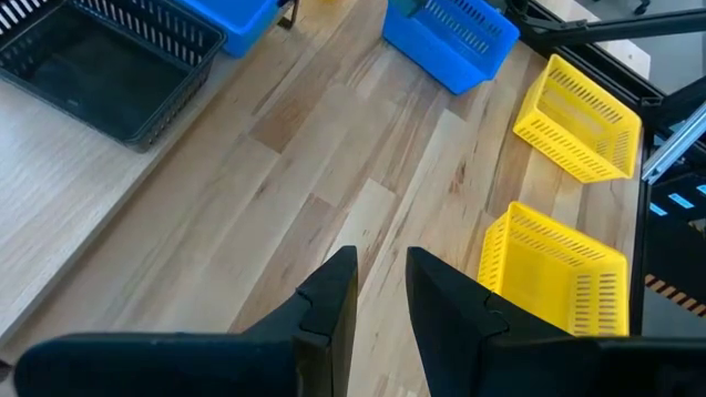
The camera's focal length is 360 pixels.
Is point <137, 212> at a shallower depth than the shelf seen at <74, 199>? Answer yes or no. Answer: no
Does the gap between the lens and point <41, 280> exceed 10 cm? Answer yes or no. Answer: yes
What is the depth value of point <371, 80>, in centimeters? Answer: 43.6 cm
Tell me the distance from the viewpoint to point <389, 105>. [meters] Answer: 0.431 m
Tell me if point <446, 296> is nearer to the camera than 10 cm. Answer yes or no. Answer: yes
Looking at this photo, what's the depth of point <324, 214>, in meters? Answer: 0.358 m
